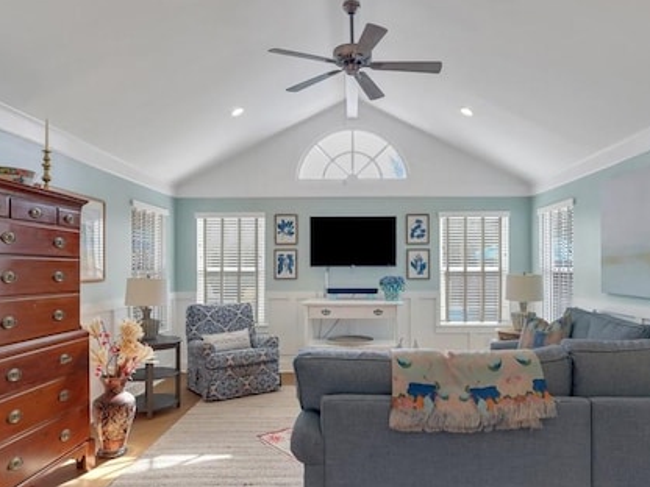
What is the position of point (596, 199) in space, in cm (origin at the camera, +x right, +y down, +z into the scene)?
(254, -42, 453)

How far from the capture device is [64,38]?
2936mm

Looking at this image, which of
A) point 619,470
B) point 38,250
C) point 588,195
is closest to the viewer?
point 619,470

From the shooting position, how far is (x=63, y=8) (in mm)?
2723

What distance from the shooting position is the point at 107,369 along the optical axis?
137 inches

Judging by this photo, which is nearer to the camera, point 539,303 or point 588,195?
point 588,195

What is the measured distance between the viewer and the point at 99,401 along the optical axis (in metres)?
3.48

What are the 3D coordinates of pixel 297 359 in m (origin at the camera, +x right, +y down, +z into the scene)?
(-0.12, 0.53, 2.25)

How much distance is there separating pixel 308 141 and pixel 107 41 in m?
3.48

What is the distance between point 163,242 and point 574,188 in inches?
186

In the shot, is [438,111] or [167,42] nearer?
[167,42]

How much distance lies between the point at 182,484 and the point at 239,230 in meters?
3.83

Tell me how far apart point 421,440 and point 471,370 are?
14.8 inches

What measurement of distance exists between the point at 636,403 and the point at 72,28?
3.47 meters

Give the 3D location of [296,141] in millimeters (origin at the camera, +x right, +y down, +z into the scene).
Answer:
(-362, -1315, 6427)

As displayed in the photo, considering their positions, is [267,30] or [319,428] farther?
[267,30]

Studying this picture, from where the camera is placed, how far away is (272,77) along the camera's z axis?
14.9 feet

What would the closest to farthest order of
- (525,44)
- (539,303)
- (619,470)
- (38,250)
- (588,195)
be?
(619,470)
(38,250)
(525,44)
(588,195)
(539,303)

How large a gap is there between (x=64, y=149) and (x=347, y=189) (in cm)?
331

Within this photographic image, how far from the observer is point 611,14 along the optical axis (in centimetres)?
269

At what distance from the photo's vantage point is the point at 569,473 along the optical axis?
2.08m

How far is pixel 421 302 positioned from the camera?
6279 millimetres

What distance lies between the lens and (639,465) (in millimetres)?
2055
